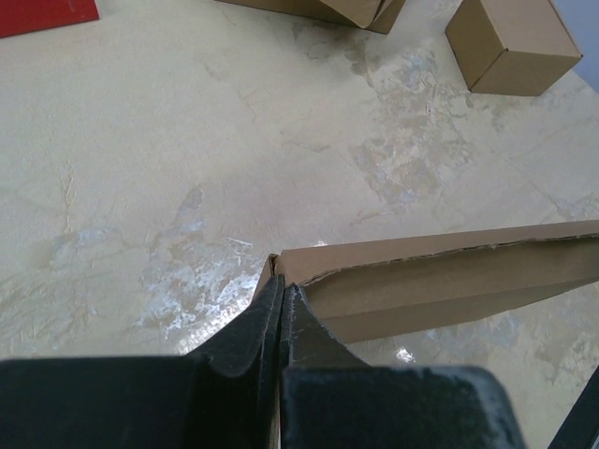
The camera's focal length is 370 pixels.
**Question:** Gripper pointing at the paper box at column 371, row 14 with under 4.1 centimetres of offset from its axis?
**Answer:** No

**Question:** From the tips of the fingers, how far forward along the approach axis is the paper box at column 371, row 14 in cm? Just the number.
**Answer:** 27.8

